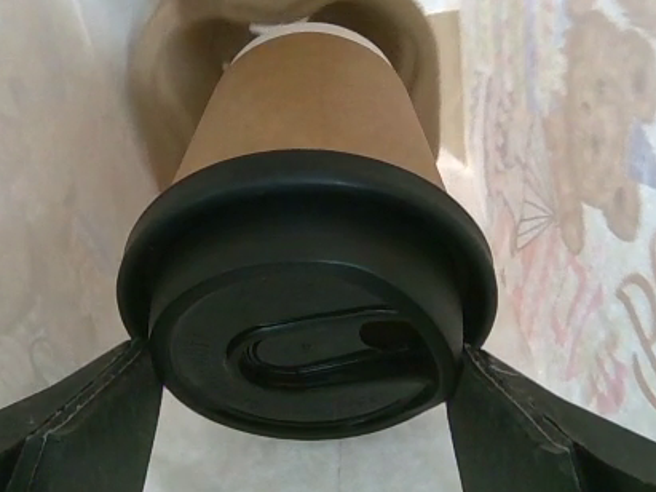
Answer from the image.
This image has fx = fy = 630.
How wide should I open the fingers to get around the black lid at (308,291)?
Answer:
About 8.5 cm across.
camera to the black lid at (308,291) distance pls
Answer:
Approximately 12.6 cm.
